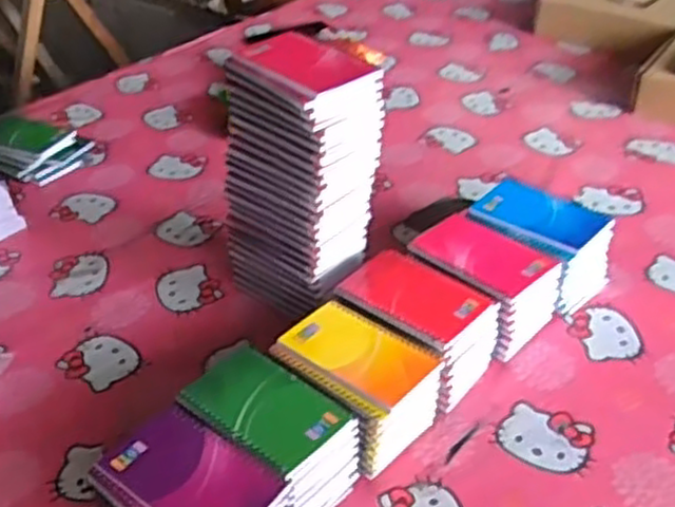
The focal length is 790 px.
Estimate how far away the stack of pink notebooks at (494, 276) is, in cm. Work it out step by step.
Endpoints: (445, 218), (538, 333)
True size ≈ 16.0 cm
Size in the image = √((538 − 445)² + (333 − 218)²) = 148 px
Depth = focal length × true size / size in the image = 790 × 16.0 / 148 = 85.4 cm
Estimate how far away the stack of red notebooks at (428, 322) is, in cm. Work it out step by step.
Endpoints: (374, 256), (483, 375)
True size ≈ 16.5 cm
Size in the image = √((483 − 374)² + (375 − 256)²) = 161 px
Depth = focal length × true size / size in the image = 790 × 16.5 / 161 = 81.0 cm
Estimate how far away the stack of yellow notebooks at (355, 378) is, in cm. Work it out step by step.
Endpoints: (318, 307), (417, 437)
True size ≈ 15.4 cm
Size in the image = √((417 − 318)² + (437 − 307)²) = 163 px
Depth = focal length × true size / size in the image = 790 × 15.4 / 163 = 74.6 cm
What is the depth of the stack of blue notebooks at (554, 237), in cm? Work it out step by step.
Endpoints: (504, 179), (604, 288)
True size ≈ 16.9 cm
Size in the image = √((604 − 504)² + (288 − 179)²) = 148 px
Depth = focal length × true size / size in the image = 790 × 16.9 / 148 = 90.2 cm
